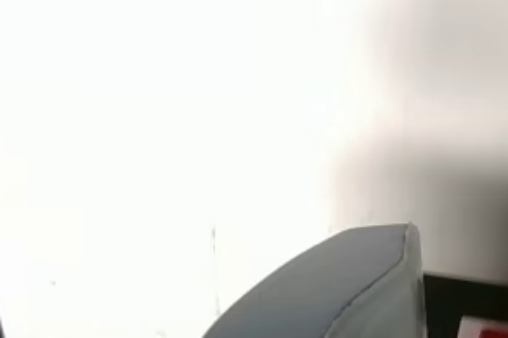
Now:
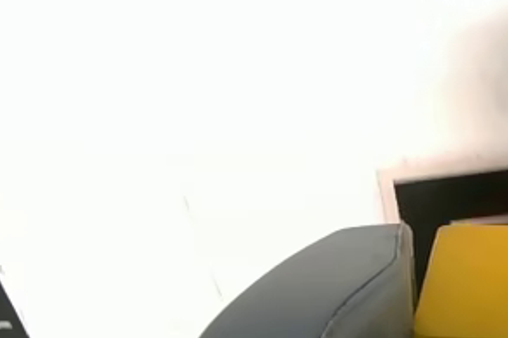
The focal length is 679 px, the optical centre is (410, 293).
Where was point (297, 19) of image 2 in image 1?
[380, 111]
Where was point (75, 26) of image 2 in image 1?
[152, 49]
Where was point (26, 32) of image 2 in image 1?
[97, 38]
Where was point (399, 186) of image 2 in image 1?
[424, 277]
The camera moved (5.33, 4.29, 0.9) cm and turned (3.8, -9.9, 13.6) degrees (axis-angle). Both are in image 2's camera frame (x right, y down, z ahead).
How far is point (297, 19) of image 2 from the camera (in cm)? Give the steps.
Same point in image 1: (380, 111)
Lens distortion: small
Corrected for the turn = (380, 111) rotated by (-3.8, 9.9, -13.6) degrees = (460, 156)
Disparity in x = 460 - 297 = 163 px
Pixels from centre = 460 - 410 = 50 px
Depth = (focal length · move right - pixels from centre · move ahead) / disparity = (679 · 5.33 - 50 · 0.9) / 163 = (3619.07 - 45) / 163 = 3574.07 / 163 = 21.9 cm
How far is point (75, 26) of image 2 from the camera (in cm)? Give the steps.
Same point in image 1: (152, 49)
Lens distortion: small
Corrected for the turn = (152, 49) rotated by (-3.8, 9.9, -13.6) degrees = (241, 159)
Disparity in x = 241 - 75 = 166 px
Pixels from centre = 241 - 410 = -169 px
Depth = (focal length · move right - pixels from centre · move ahead) / disparity = (679 · 5.33 - (-169) · 0.9) / 166 = (3619.07 - (-152.1)) / 166 = 3771.17 / 166 = 22.7 cm
